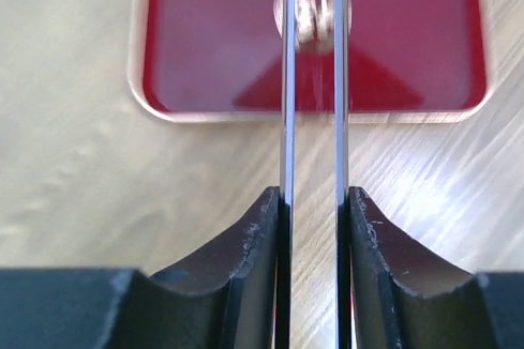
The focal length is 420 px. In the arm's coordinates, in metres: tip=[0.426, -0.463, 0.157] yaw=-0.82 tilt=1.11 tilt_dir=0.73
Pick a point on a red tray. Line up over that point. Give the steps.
Red tray: at (205, 64)
Spot straight below the gripper: (309, 219)
Offset right in the image ≈ -0.074 m
Offset up in the image ≈ 0.109 m
Image right, in the arm's axes = (cos(yaw), sin(yaw)) = (cos(-0.82), sin(-0.82)) = (0.682, -0.731)
Image up, in the arm's axes = (-sin(yaw), cos(yaw)) = (0.731, 0.682)
Move = offset right × image right + offset up × image up = -0.074 × (0.682, -0.731) + 0.109 × (0.731, 0.682) = (0.029, 0.128) m
Target = tip + move = (0.426, -0.463) + (0.029, 0.128) = (0.455, -0.335) m
Distance to move = √(0.029² + 0.128²) = 0.131 m
Already lined up (within 0.02 m)? 0.131 ≥ 0.02, so no
